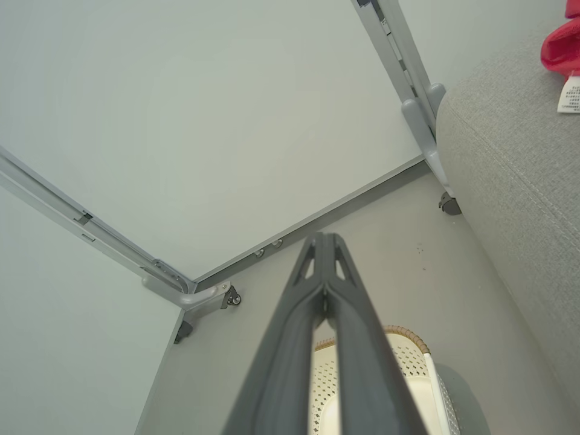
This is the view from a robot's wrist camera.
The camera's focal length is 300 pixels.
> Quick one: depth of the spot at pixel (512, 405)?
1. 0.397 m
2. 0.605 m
1
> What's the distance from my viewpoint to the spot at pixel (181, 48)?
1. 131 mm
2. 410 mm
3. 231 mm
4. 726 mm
4
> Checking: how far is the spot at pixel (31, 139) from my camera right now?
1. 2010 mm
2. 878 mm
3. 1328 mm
2
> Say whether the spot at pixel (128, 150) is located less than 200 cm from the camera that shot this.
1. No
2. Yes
2
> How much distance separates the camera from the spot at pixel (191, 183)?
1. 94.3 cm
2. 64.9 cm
1
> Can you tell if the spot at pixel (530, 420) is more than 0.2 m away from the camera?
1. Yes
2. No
1
